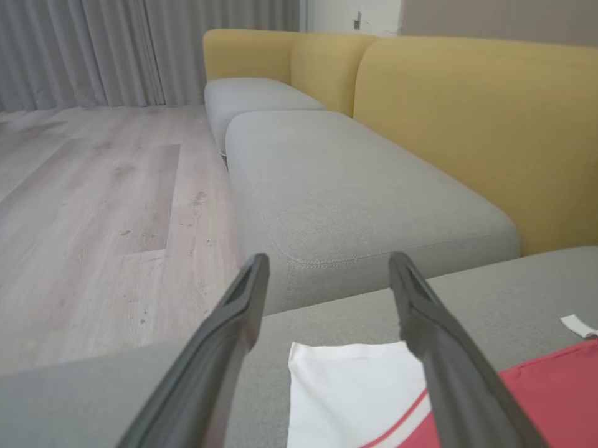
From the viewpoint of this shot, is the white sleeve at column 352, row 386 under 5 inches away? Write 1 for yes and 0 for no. 0
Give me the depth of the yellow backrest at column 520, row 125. 25.4 inches
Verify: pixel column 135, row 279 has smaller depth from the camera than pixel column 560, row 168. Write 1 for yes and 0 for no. 0
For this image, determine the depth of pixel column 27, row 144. 80.1 inches
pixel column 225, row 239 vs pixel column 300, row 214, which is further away pixel column 225, row 239
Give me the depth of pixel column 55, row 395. 11.3 inches
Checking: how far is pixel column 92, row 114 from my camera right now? 108.4 inches
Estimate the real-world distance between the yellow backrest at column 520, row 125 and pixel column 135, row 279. 43.6 inches
